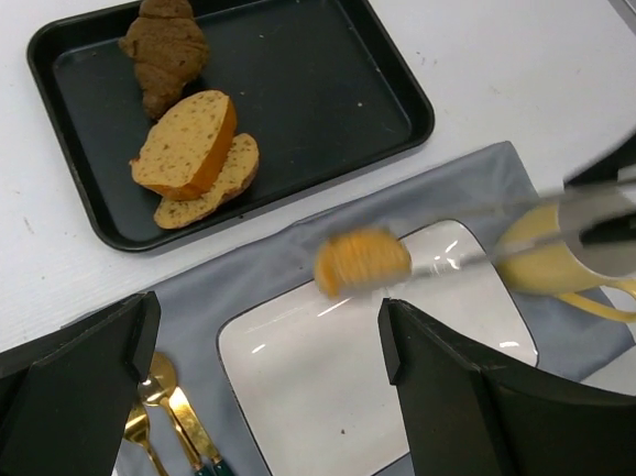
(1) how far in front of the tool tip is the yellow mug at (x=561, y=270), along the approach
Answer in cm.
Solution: 12.4cm
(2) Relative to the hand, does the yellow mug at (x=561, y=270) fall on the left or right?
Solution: right
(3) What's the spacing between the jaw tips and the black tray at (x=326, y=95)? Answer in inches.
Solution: 13.8in
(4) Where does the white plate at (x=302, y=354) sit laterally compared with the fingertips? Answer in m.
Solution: right 0.020m
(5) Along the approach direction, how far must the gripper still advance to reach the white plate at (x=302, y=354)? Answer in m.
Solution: 0.082m
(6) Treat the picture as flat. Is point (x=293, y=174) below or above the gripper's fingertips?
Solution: above
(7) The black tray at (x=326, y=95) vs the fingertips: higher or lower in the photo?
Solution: higher
